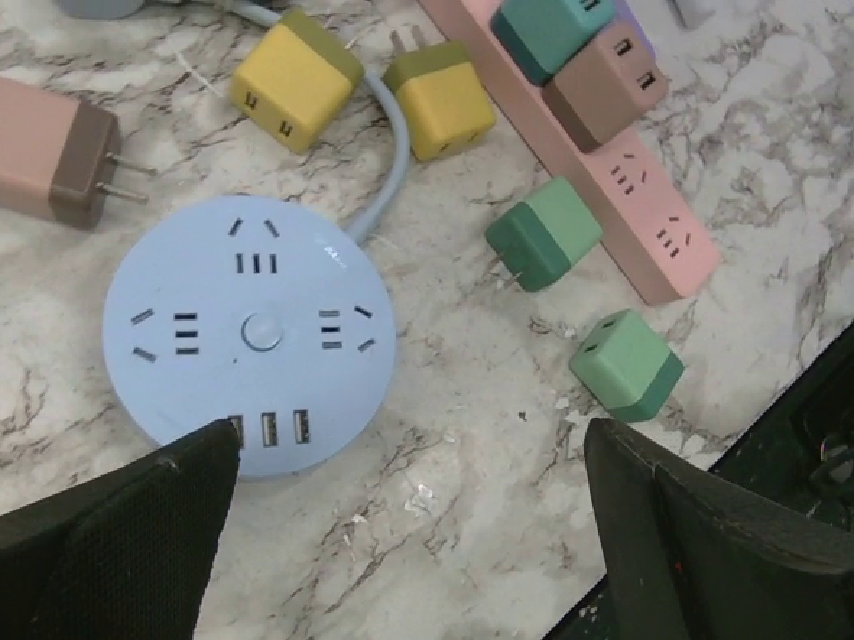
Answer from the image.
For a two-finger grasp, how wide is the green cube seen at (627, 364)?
I'd estimate 51mm.
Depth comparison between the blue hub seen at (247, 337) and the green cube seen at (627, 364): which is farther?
The green cube, it's more distant.
